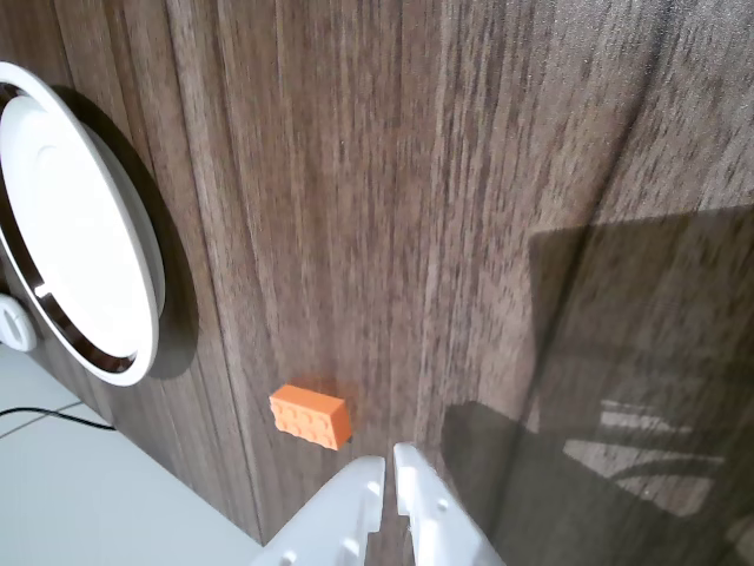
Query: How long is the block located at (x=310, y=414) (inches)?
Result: about 1.5 inches
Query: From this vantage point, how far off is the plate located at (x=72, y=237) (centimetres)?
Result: about 25.5 centimetres
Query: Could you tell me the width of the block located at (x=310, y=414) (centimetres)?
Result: about 2.1 centimetres
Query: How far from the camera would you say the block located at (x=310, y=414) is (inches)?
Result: about 6.7 inches
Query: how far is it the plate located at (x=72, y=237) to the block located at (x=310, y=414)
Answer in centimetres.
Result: about 19.8 centimetres
